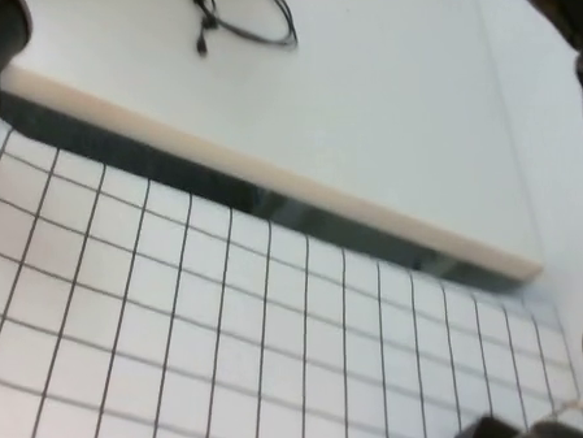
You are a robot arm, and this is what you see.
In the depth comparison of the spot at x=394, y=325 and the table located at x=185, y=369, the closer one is the table located at x=185, y=369.
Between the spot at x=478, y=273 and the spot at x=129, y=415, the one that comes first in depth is the spot at x=129, y=415.
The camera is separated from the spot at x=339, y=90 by 93.2 centimetres.
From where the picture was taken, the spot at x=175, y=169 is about 77.8 centimetres away.
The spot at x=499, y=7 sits 122.4 centimetres from the camera.
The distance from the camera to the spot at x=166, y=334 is 59.8 centimetres.
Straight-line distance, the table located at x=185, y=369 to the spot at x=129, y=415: 6.1 centimetres.
